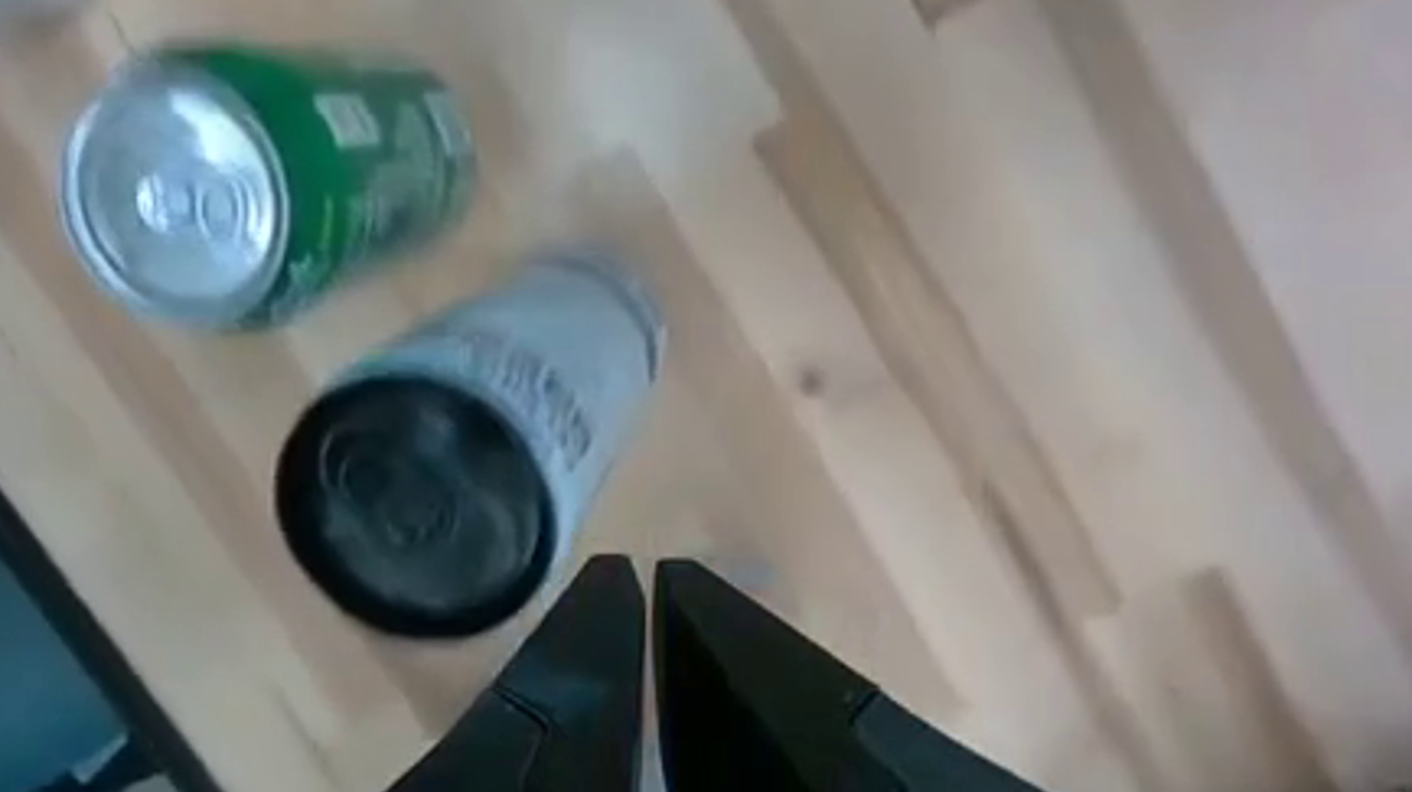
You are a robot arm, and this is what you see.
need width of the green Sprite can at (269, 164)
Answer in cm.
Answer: It's about 5.9 cm across.
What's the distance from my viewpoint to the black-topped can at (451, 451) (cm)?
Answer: Around 19.1 cm.
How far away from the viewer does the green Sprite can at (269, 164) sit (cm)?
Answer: It's about 21.7 cm away.
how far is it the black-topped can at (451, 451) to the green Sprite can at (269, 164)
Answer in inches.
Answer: roughly 3.0 in
